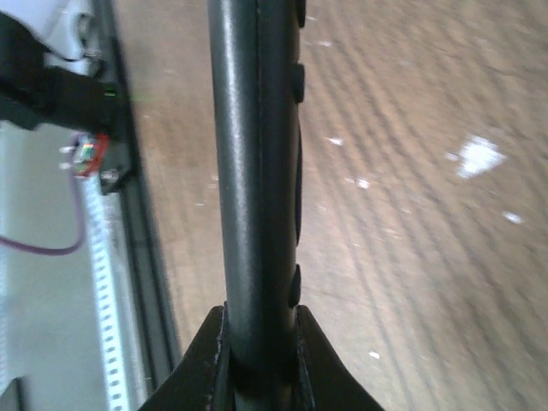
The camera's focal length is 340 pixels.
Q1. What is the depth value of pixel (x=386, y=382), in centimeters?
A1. 17.5 centimeters

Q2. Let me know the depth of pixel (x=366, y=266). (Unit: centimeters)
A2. 18.8 centimeters

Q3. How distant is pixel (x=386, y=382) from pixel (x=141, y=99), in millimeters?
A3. 348 millimeters

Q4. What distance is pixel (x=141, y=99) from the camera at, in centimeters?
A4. 36.5 centimeters

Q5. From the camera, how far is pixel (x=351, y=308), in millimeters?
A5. 192 millimeters

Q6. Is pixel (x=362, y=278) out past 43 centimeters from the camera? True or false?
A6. false

